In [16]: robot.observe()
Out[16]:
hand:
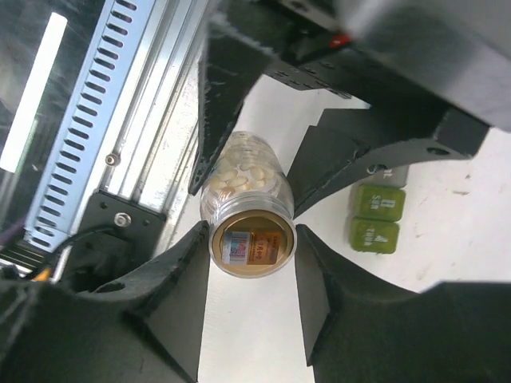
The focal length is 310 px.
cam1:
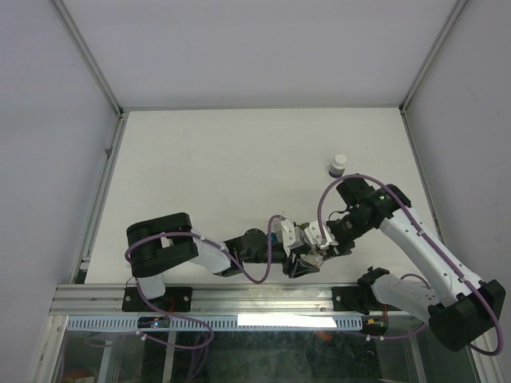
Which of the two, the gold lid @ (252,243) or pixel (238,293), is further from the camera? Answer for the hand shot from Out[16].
Pixel (238,293) lies farther out.
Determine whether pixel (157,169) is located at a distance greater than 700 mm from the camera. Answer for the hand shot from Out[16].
nope
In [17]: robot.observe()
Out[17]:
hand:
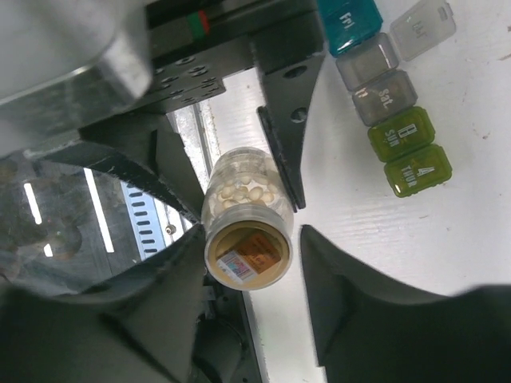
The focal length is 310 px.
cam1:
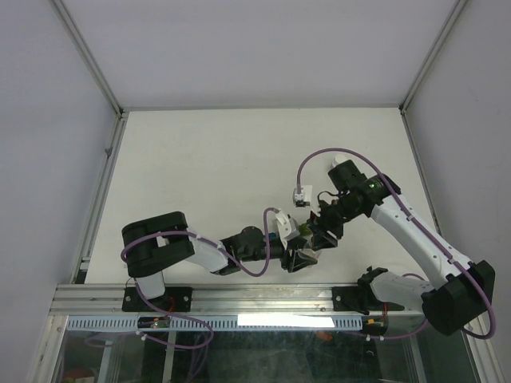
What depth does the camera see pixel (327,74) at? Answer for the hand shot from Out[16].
Looks like 125 mm.
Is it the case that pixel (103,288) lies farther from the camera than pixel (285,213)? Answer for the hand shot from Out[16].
nope
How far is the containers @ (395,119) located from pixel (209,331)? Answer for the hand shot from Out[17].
Just about 251 mm.
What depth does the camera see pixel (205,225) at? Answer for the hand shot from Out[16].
140 mm, roughly.
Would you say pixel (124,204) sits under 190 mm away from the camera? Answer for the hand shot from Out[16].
nope
